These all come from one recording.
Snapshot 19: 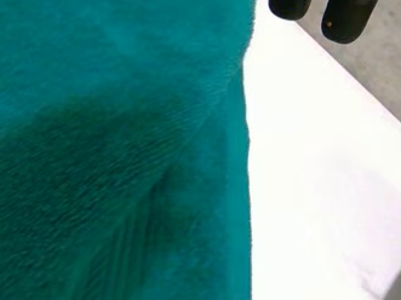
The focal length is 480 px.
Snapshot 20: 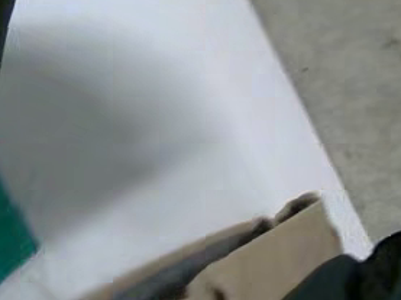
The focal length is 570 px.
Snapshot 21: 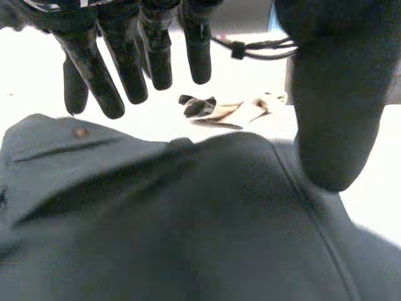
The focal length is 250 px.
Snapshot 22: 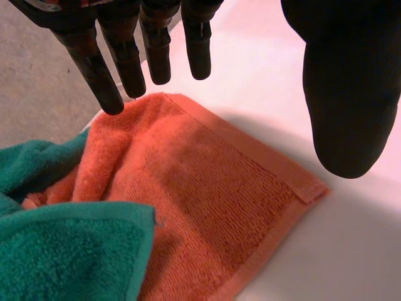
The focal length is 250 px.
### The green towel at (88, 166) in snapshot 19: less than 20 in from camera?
Yes.

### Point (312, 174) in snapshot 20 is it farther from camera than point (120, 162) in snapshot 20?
Yes.

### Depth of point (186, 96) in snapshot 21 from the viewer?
Approx. 25.0 in.

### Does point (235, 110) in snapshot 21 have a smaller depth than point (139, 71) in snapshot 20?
No.

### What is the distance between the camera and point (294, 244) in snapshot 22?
Approx. 4.7 in.

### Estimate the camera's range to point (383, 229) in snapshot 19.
Approx. 15.3 in.

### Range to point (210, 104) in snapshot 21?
Approx. 22.4 in.

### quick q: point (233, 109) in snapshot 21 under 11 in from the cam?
No.

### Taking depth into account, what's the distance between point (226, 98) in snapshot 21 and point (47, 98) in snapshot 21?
Approx. 19.2 in.

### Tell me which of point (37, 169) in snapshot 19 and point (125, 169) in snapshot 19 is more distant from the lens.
Point (125, 169) in snapshot 19.

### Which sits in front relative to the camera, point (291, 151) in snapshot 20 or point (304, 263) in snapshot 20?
Point (304, 263) in snapshot 20.

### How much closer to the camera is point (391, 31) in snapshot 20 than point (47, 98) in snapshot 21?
6.2 in.

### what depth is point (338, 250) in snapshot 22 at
Approx. 4.2 in.

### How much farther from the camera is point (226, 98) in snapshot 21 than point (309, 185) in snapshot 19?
7.1 in.

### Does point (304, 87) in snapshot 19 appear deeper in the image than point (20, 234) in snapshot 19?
Yes.

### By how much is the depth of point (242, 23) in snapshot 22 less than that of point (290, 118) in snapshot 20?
7.4 in.

